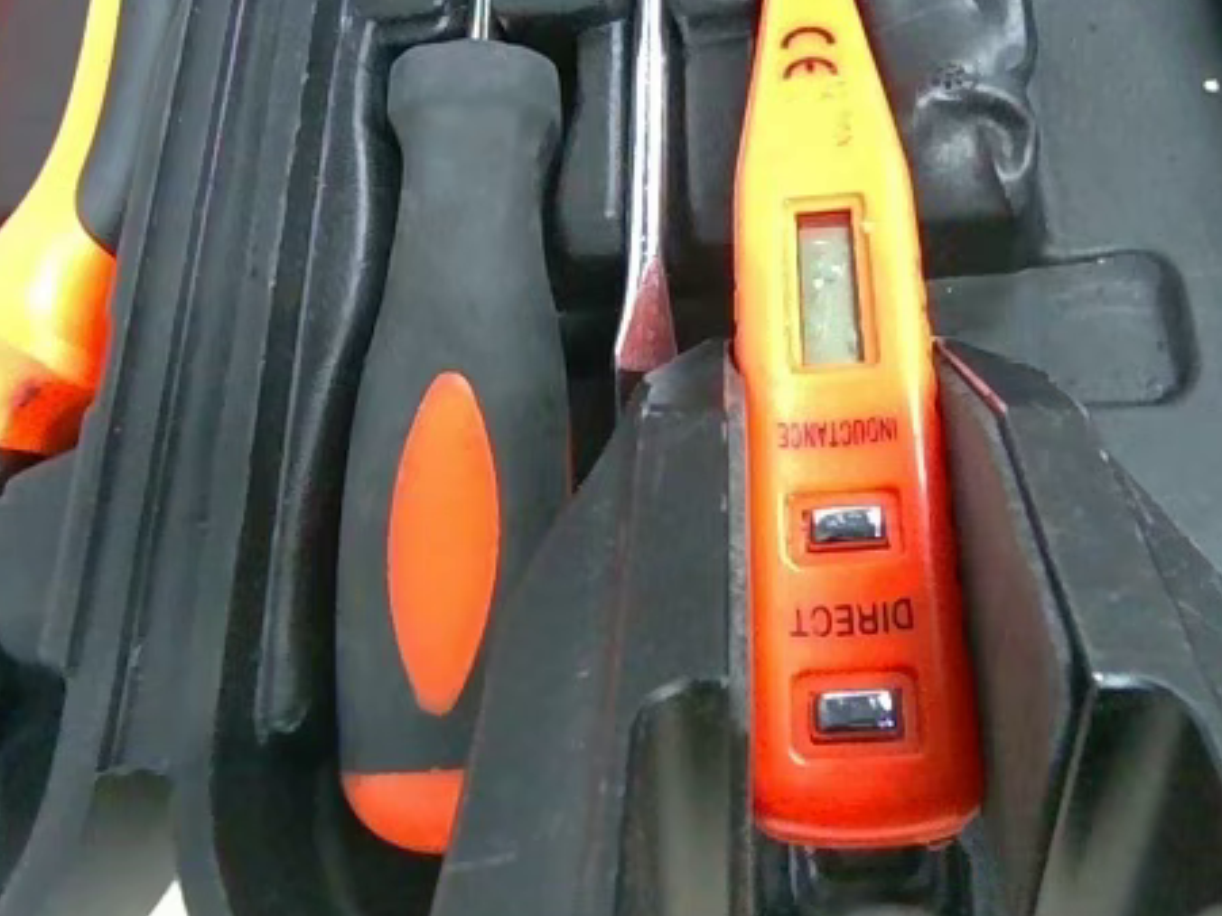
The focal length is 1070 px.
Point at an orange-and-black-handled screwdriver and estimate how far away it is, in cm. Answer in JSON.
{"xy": [862, 673], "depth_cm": 7.7}
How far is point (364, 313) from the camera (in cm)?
11.8
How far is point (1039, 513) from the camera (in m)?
0.07
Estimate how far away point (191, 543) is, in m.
0.11
